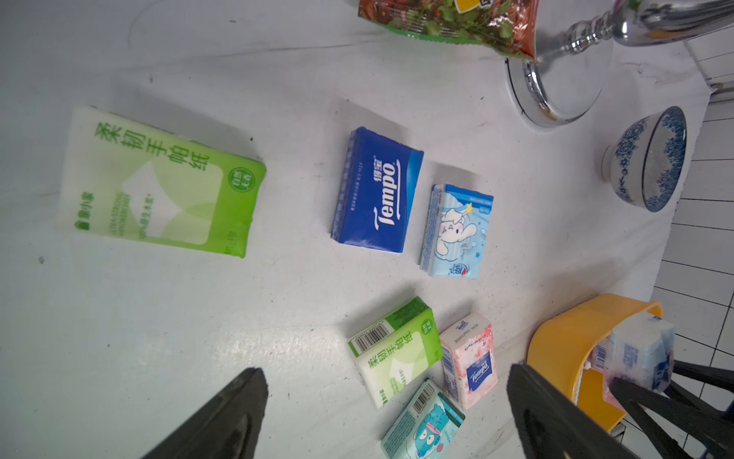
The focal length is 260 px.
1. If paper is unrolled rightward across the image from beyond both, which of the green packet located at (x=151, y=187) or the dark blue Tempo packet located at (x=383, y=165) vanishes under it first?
The green packet
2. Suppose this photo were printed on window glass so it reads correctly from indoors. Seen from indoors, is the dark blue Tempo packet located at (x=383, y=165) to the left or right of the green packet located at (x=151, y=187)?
Right
